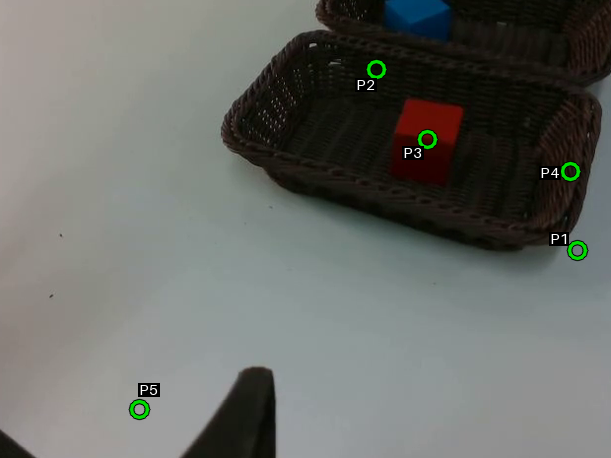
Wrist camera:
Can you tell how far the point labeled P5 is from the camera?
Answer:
Roughly 407 millimeters.
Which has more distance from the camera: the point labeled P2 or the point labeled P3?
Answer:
The point labeled P2.
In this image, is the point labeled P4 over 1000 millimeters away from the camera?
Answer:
No.
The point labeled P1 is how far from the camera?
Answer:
Roughly 489 millimeters.
